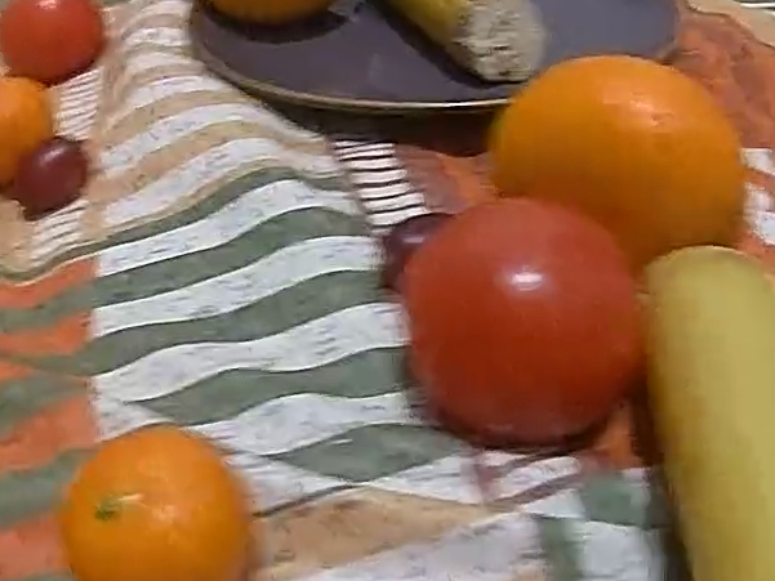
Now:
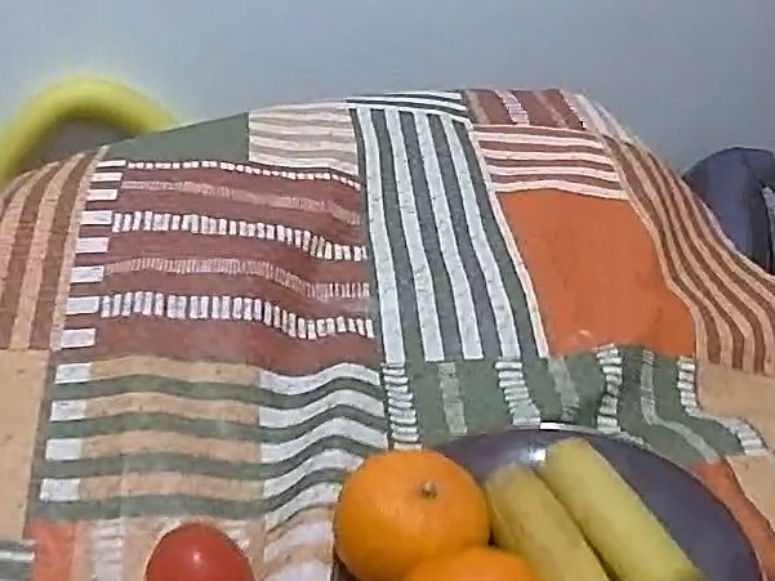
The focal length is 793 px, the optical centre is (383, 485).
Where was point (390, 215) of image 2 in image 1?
out of view
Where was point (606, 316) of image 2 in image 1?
out of view
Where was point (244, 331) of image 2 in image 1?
out of view
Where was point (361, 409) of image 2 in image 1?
out of view
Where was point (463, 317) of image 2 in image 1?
out of view
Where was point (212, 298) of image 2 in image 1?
out of view
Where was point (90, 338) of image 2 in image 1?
out of view
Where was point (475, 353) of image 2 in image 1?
out of view
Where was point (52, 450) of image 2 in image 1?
out of view
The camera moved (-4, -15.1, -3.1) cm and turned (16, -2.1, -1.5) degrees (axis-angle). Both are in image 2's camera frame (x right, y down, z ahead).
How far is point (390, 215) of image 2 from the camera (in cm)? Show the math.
In image 1: out of view, so can't triangulate
Estimated depth ≈ 55.3 cm
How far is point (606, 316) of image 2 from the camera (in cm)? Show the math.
In image 1: out of view, so can't triangulate
Estimated depth ≈ 49.7 cm
